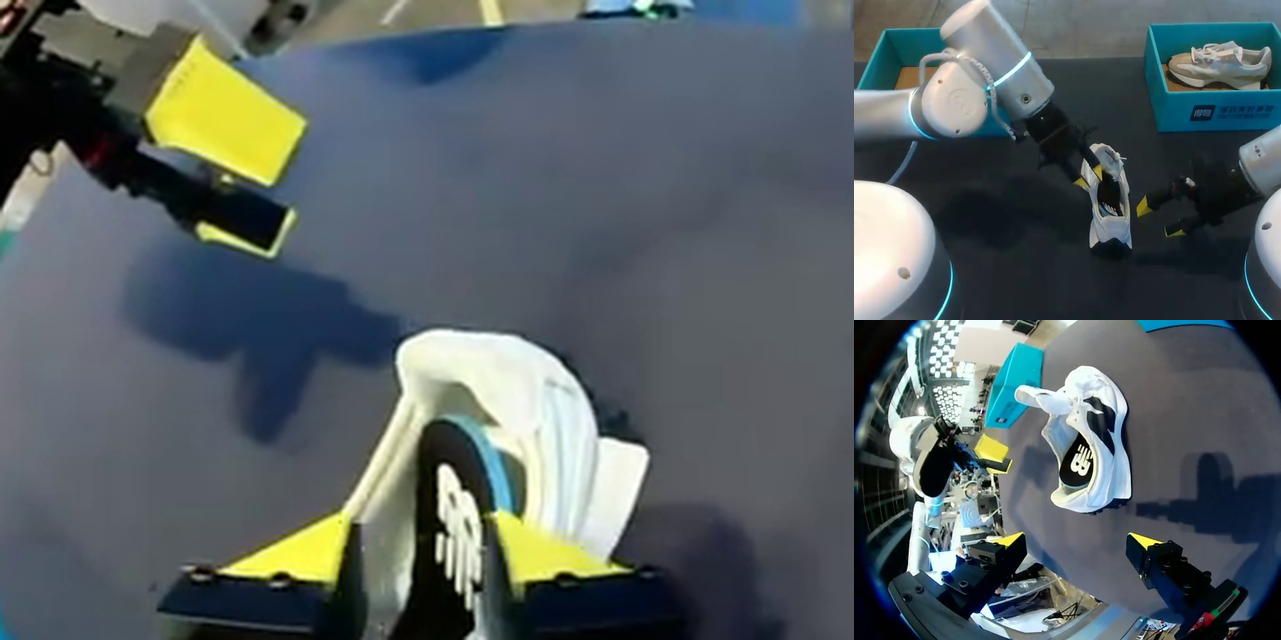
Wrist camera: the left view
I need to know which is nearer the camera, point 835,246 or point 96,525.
Point 835,246
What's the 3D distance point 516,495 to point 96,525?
About 375 mm
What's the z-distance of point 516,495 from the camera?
About 181 mm
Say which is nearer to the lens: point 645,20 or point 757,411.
Point 757,411
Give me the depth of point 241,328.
About 413 mm
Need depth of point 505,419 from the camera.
About 186 mm
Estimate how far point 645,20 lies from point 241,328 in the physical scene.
About 362 mm
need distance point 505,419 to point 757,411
About 136 mm
